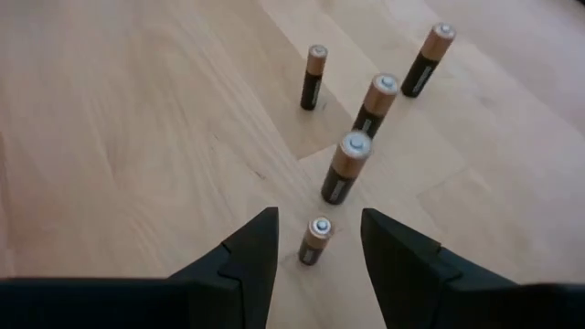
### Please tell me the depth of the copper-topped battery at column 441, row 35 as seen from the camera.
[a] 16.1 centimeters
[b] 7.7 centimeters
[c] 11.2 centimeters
[a]

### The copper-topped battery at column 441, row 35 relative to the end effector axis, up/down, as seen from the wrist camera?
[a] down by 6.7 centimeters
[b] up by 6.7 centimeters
[b]

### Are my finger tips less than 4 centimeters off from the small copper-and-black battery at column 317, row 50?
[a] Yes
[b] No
[b]

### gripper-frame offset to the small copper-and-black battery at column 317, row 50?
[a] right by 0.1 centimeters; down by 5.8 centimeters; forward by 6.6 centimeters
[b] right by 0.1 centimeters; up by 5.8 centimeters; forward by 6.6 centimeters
[b]

